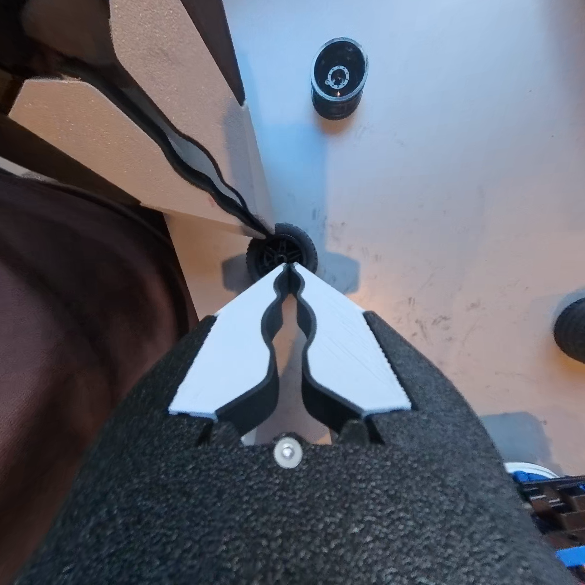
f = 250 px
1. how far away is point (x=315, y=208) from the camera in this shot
~0.166 meters
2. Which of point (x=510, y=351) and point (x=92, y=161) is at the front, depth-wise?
point (x=92, y=161)
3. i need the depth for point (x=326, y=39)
~0.151 meters
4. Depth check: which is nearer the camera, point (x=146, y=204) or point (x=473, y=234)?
point (x=146, y=204)
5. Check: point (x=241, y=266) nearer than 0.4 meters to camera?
yes
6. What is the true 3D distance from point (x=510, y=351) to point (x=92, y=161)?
~0.242 meters
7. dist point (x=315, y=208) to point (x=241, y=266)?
~0.064 meters
